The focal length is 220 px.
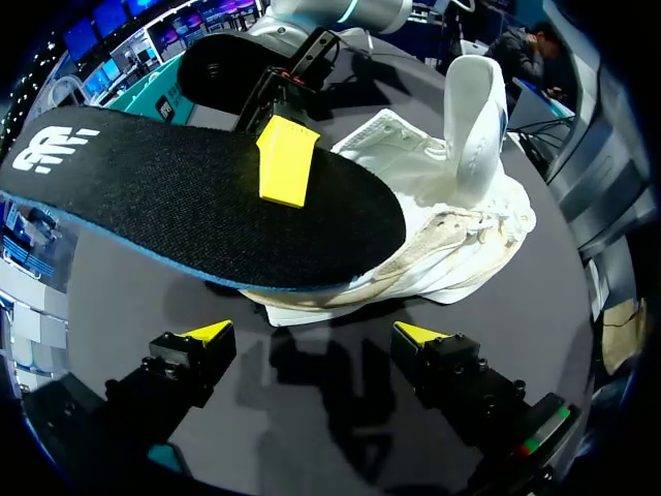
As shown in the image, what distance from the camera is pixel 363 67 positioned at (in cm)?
36.3

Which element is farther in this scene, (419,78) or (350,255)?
(419,78)

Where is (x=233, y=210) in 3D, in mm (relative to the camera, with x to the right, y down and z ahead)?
(-33, -14, 75)

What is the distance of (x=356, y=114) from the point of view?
282 mm

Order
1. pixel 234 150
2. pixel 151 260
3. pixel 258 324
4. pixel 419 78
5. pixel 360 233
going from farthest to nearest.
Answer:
pixel 419 78 > pixel 151 260 > pixel 258 324 > pixel 360 233 > pixel 234 150

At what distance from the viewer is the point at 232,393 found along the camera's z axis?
0.156 m

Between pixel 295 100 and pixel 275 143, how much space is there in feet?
0.131

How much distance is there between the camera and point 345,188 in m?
0.115

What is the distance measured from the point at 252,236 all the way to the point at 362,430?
0.591 ft

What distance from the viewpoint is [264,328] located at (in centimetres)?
18.0

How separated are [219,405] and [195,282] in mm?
130

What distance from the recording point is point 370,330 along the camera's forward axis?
0.171 meters

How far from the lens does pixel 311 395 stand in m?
0.153

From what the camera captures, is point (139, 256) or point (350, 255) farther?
point (139, 256)

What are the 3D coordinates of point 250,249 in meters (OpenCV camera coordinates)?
(-0.026, 0.001, 0.073)

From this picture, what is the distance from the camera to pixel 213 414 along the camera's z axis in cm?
14.6

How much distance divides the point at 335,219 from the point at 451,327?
0.150 m

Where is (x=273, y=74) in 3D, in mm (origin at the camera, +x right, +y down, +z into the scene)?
(-31, -107, 101)

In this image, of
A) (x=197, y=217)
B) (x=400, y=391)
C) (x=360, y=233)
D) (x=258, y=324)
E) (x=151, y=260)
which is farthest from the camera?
(x=151, y=260)

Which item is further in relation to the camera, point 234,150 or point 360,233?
point 360,233

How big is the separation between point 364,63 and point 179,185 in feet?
1.766

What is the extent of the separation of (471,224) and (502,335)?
5.76 inches

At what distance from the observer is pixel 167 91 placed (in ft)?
0.845
